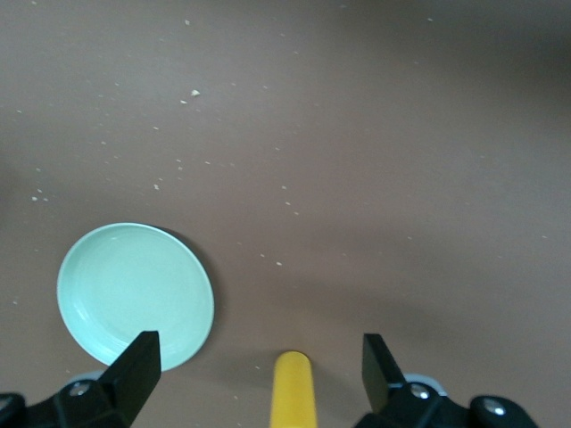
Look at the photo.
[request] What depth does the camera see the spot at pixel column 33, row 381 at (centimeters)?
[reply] 48.5 centimeters
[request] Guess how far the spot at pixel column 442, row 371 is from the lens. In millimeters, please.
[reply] 445 millimeters
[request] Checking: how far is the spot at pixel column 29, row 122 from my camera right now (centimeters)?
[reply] 42.0 centimeters
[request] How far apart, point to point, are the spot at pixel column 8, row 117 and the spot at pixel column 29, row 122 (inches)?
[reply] 1.1 inches
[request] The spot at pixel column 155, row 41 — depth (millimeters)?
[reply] 396 millimeters
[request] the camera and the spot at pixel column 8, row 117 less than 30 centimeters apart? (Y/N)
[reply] N
